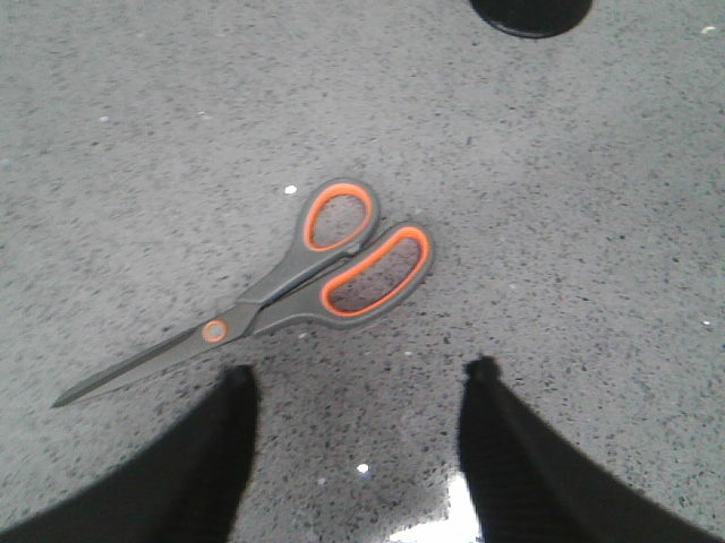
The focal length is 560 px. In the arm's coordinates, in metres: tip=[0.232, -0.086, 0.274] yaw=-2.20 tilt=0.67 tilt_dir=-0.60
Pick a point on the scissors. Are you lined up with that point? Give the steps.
Scissors: at (290, 294)
Going straight down, the gripper lands at: (356, 421)
Gap right in the image: about -0.036 m
Gap up in the image: about 0.061 m
Image right, in the arm's axes = (cos(yaw), sin(yaw)) = (cos(-2.20), sin(-2.20)) = (-0.589, -0.808)
Image up, in the arm's axes = (-sin(yaw), cos(yaw)) = (0.808, -0.589)
Move = gap right * image right + gap up * image up = -0.036 * (-0.589, -0.808) + 0.061 * (0.808, -0.589) = (0.070, -0.007) m
Target = tip + move = (0.232, -0.086) + (0.070, -0.007) = (0.302, -0.093) m
Length of the move = sqrt(0.070^2 + (-0.007)^2) = 0.070 m
Lined up (within 0.02 m)? 0.070 >= 0.02, so no
